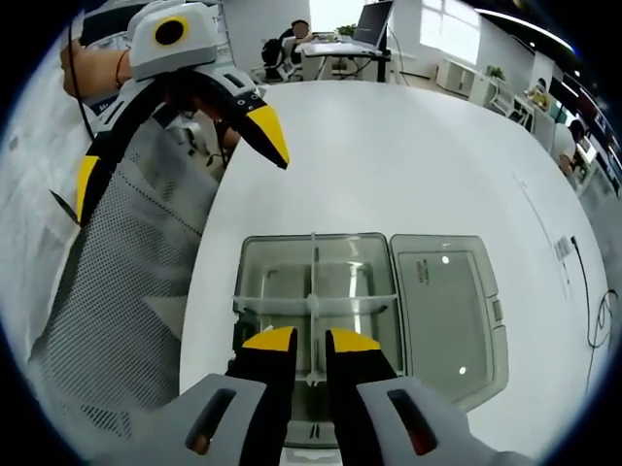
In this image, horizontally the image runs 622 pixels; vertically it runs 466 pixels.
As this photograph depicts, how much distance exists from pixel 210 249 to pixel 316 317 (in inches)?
5.55

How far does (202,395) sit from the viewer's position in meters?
0.046

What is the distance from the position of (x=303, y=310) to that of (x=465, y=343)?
14.9 cm

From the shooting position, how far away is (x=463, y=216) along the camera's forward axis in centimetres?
21.9

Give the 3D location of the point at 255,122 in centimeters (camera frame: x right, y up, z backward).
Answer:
(-3.8, 7.7, -11.9)

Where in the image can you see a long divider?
[313, 267]

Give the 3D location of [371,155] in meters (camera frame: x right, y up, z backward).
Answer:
(0.091, 0.124, -0.288)

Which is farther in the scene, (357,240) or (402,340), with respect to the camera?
(357,240)

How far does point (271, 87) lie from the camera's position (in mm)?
527

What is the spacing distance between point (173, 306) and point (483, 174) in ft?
1.688

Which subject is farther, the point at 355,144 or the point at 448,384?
the point at 355,144

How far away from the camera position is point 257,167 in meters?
0.290

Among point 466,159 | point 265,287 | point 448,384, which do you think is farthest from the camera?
point 466,159

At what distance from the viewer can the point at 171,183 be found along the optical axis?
0.710ft

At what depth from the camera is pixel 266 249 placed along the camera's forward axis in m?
0.173

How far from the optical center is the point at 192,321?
0.565 feet

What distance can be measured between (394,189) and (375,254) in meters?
0.124

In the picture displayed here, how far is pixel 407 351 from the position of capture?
0.122 m
